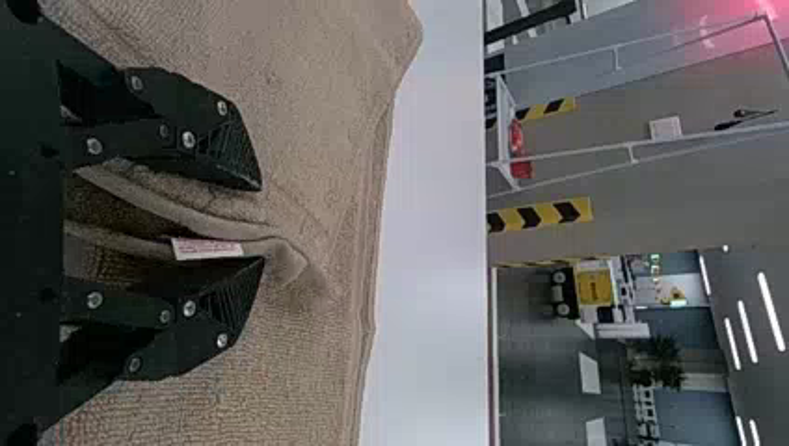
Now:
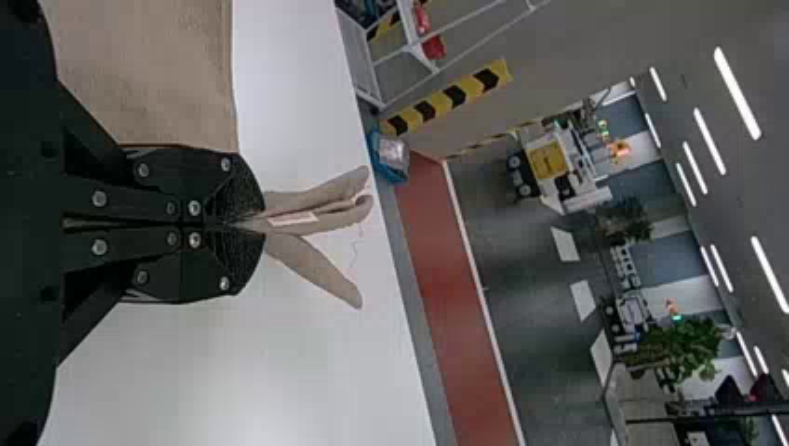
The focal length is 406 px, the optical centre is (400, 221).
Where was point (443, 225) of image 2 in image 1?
hidden
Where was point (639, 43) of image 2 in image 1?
[735, 220]
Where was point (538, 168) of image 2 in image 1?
[583, 292]
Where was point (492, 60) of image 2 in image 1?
[577, 196]
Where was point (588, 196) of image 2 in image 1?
[624, 327]
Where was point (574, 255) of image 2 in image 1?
[595, 386]
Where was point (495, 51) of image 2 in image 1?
[583, 189]
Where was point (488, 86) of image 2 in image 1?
[566, 219]
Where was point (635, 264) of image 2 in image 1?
[657, 412]
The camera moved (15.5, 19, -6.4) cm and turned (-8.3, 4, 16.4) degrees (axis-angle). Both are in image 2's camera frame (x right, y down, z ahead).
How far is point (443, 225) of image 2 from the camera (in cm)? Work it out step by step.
Match in image 1: hidden, so can't triangulate
Depth ≈ 296.5 cm
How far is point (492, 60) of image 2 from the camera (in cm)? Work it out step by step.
Match in image 1: (577, 196)
Lens distortion: small
With the camera's turn undone = (577, 196) rotated by (8.3, -4, -16.4) degrees = (526, 93)
Disparity in x = 526 - 492 = 34 px
Pixels from centre = 526 - 400 = 126 px
Depth = (focal length · move right - pixels from centre · move ahead) / disparity = (406 · 15.5 - 126 · (-6.4)) / 34 = (6293 - (-806.4)) / 34 = 7099.4 / 34 = 208.8 cm
